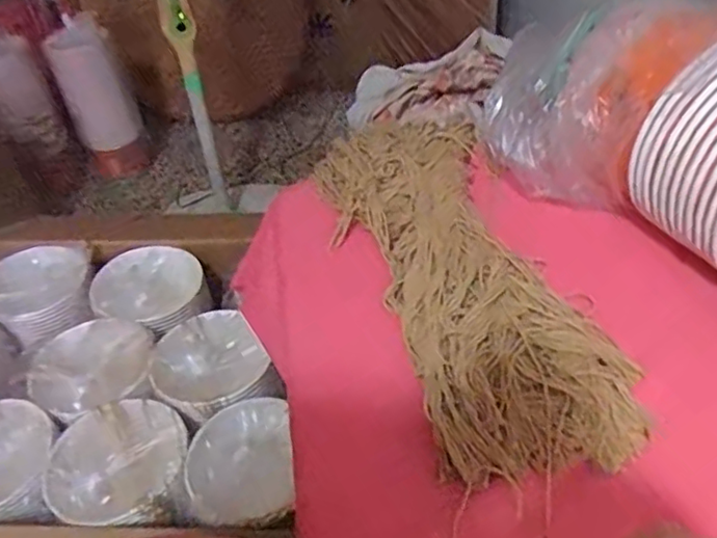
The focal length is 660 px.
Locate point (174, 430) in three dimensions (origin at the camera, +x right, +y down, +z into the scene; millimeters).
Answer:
(-229, 201, 821)

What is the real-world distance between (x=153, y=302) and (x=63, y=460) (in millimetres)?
298

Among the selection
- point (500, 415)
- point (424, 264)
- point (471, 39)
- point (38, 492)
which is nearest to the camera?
point (500, 415)

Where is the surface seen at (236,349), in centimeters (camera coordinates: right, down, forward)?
(-17.1, 11.3, 92.6)

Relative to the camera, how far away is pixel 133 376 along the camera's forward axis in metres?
0.902

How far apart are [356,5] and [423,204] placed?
766 millimetres

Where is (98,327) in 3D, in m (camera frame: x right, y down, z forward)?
(-0.386, 0.087, 0.978)

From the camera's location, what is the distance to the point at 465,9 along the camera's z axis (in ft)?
4.234

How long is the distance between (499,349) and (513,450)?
6.3cm

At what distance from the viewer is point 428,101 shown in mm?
1211

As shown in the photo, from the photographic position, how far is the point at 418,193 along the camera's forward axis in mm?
529

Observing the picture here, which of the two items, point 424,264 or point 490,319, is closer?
point 490,319

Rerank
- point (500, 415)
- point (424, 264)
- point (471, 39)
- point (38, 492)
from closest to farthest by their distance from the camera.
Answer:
point (500, 415), point (424, 264), point (38, 492), point (471, 39)

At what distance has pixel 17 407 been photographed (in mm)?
847

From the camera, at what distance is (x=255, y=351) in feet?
3.010

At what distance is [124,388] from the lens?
2.863 ft

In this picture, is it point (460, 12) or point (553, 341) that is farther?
point (460, 12)

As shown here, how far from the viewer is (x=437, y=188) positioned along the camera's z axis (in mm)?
540

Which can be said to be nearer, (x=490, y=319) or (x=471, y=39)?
(x=490, y=319)

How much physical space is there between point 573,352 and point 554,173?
7.25 inches

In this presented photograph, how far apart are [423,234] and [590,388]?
0.166m

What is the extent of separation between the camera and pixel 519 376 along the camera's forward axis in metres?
0.405

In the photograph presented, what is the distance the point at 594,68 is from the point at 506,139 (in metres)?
0.095
